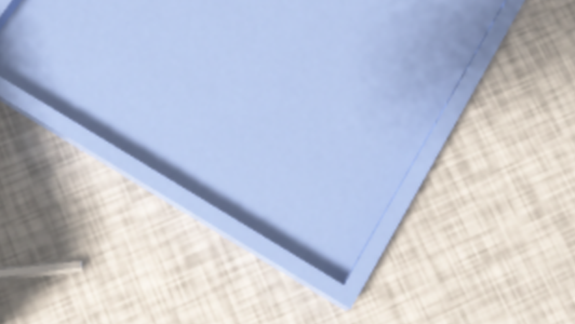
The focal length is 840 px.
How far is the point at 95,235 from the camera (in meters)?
0.321

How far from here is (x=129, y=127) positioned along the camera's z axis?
0.329m

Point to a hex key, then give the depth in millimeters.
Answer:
(17, 272), 310 millimeters

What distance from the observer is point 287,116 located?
1.107 ft

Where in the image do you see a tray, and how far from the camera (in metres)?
(274,27), 0.346 metres

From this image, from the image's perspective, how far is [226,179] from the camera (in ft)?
1.078
